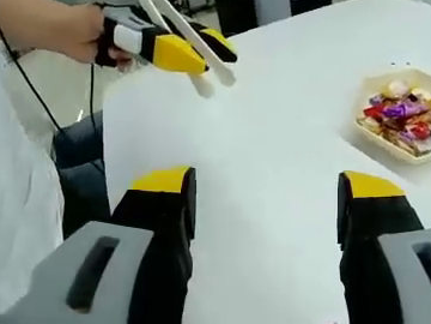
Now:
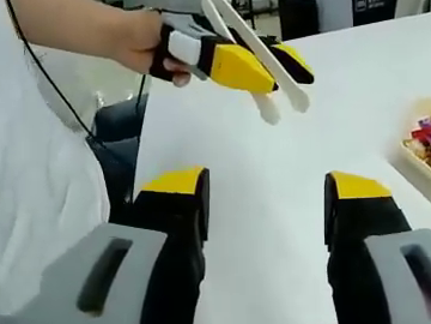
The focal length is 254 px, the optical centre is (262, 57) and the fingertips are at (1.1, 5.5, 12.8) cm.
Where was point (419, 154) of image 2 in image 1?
[374, 129]
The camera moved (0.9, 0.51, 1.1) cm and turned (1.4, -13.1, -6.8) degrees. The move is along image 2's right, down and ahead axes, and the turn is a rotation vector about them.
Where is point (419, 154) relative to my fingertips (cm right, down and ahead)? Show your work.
In image 1: (374, 129)
Lens distortion: too large to triangulate
Estimated depth ~ 26.9 cm
Right of the camera ~ 20.7 cm
Down from the camera ~ 12.7 cm
From the fingertips = (right, down, depth) - fingertips = (20.7, 12.7, 26.9) - (1.1, 5.5, 12.8) = (19.6, 7.2, 14.1) cm
Between the fingers? no
